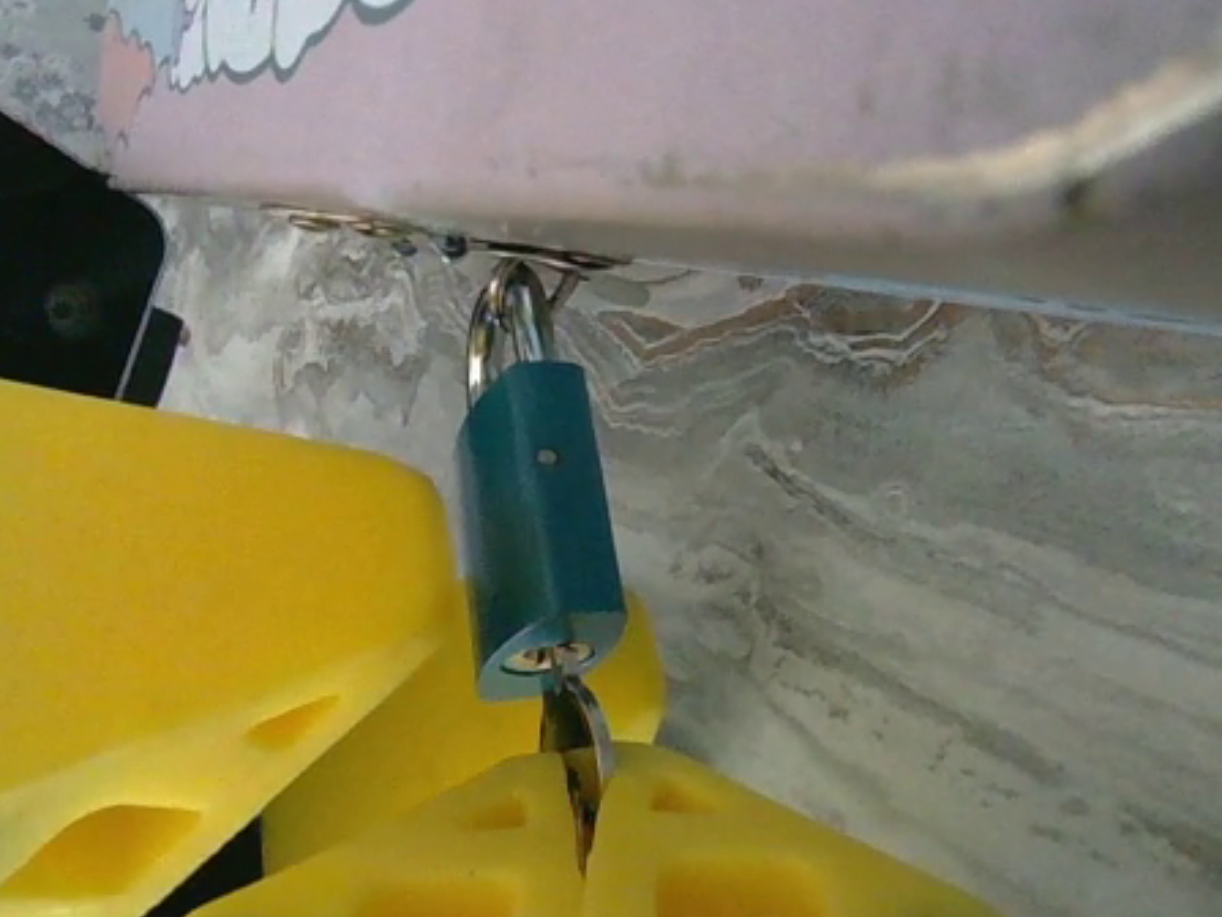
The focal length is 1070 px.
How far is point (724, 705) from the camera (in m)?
0.142
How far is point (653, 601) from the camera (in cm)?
15.7
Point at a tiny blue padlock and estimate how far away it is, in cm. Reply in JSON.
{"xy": [541, 541], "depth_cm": 8.8}
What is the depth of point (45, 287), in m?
0.154
